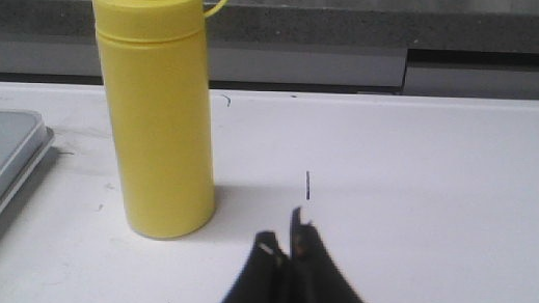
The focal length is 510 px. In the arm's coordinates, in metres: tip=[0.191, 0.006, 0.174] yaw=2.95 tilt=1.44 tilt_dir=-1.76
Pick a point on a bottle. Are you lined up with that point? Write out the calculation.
Bottle: pixel (155, 94)
Spot straight below the gripper: below the picture
Gap right in the picture ≈ -0.074 m
Gap up in the picture ≈ 0.177 m
Picture right, in the arm's axes = (cos(yaw), sin(yaw)) = (cos(2.95), sin(2.95)) = (-0.982, 0.190)
Picture up, in the arm's axes = (-sin(yaw), cos(yaw)) = (-0.190, -0.982)
Move = gap right × picture right + gap up × picture up = -0.074 × (-0.982, 0.190) + 0.177 × (-0.190, -0.982) = (0.039, -0.188) m
Goal = tip + move = (0.191, 0.006) + (0.039, -0.188) = (0.230, -0.182) m
Length of the move = √(0.039² + (-0.188)²) = 0.192 m
Lined up (within 0.02 m)? 0.192 ≥ 0.02, so no
